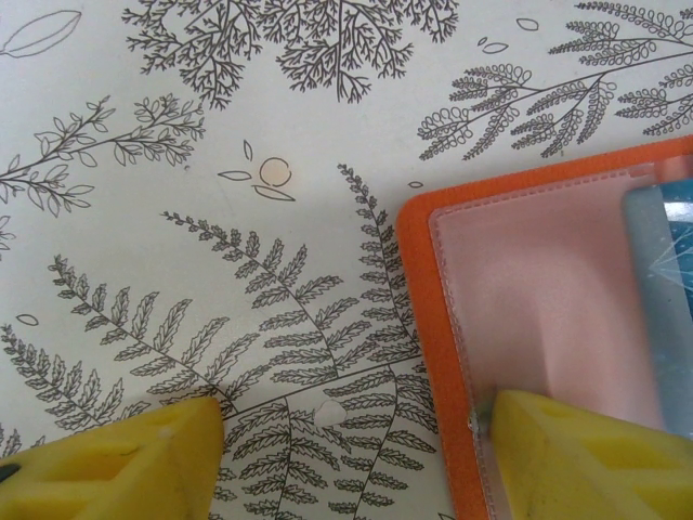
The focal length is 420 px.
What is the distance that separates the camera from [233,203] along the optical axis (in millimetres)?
101

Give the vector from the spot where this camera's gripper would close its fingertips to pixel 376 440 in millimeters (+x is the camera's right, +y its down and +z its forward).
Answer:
(4, 7, 3)

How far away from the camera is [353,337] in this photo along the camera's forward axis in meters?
0.098

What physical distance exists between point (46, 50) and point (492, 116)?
0.111 meters

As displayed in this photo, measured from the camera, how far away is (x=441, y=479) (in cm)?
9.6

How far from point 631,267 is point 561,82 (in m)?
0.047

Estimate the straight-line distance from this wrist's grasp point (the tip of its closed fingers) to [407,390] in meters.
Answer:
0.013

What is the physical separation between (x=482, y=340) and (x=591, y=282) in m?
0.028

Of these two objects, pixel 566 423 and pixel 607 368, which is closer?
pixel 566 423

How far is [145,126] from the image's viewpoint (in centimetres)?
10.2

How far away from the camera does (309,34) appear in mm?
103

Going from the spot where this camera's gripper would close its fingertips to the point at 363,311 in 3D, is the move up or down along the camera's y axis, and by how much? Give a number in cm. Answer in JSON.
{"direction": "up", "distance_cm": 2.2}

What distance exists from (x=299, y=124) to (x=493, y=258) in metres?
0.056

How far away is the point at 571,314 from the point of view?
0.096 metres

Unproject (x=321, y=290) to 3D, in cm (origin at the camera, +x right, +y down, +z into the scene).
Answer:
(-0.7, 0.7, 9.9)

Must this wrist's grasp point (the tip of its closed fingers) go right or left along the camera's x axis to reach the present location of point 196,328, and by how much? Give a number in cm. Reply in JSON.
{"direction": "left", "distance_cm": 3.8}

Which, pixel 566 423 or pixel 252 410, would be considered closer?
pixel 566 423

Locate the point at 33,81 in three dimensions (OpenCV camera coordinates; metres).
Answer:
(-0.078, -0.044, 0.103)

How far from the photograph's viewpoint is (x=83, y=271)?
0.100 m

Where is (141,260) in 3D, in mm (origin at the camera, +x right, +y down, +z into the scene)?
(-50, 0, 100)

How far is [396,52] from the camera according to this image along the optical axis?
4.06 inches

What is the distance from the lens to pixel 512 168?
10.1cm

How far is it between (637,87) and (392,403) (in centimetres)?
9.7

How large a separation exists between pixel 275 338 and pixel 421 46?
79 millimetres

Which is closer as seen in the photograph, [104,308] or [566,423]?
[566,423]
